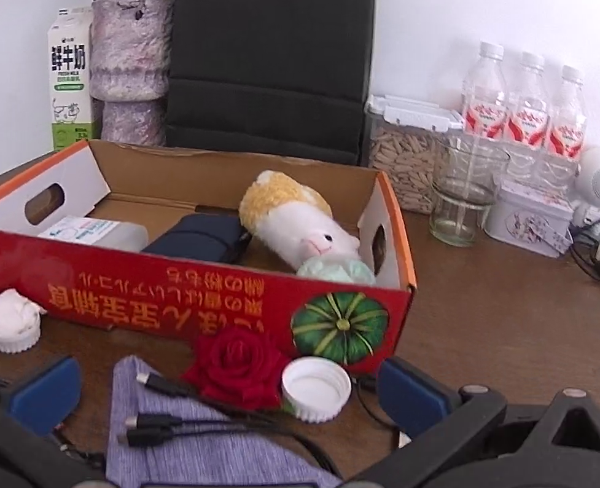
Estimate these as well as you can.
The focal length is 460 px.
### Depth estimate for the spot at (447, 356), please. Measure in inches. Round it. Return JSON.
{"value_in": 13}

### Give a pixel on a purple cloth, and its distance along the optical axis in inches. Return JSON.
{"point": [204, 447], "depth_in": 8}

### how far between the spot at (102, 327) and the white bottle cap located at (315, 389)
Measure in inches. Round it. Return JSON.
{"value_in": 6}

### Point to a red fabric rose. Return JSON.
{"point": [244, 364]}

